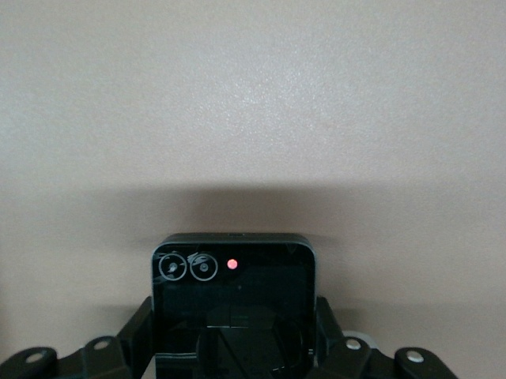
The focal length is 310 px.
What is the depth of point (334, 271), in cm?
14.6
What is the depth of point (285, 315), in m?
0.133
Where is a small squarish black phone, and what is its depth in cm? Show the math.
Location: (234, 296)
Opposite edges: (153, 306), (315, 306)
Apparent size = 315 - 153 = 162 px
Physical size ≈ 7.1 cm
Distance = focal length × physical size / apparent size = 310 × 7.1 / 162 = 13.6 cm
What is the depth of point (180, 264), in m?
0.132
